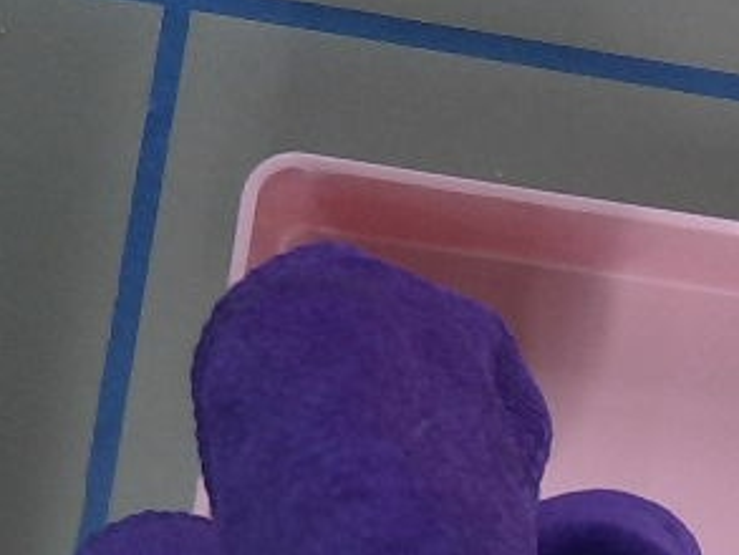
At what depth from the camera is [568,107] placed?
17.50 inches

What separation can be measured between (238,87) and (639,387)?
188 mm

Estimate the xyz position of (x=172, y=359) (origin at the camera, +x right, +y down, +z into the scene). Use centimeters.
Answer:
(-7.2, 3.0, 43.0)

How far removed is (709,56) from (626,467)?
16.1cm

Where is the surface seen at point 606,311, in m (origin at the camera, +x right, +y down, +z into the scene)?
(0.089, 0.013, 0.438)

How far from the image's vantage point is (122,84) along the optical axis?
43.4cm

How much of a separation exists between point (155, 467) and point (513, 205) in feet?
0.567

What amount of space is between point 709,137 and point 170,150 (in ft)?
0.672

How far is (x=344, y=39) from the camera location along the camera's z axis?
0.440 m

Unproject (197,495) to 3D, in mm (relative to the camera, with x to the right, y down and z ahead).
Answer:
(-63, 80, 428)

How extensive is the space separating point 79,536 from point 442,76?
217 mm

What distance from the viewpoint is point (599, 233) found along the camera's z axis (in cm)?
37.4

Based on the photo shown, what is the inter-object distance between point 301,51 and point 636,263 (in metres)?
0.147

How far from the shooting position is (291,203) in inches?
14.85

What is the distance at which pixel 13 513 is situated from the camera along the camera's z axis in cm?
42.4

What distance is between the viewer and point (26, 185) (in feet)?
1.410

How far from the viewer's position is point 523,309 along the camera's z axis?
0.436 m

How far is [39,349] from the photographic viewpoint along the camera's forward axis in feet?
1.402
